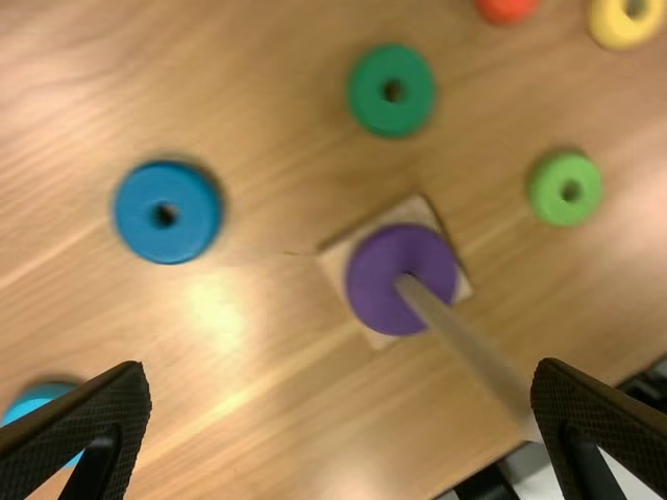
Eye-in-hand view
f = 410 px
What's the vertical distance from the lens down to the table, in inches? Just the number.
11.2
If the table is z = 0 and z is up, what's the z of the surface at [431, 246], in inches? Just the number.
1.4
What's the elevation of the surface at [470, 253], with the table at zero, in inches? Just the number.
0.0
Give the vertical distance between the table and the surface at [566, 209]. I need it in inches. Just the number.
0.8
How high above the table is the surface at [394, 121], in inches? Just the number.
0.8
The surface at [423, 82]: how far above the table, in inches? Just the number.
0.8
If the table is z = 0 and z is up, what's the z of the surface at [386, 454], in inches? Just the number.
0.0
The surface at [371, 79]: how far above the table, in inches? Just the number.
0.8
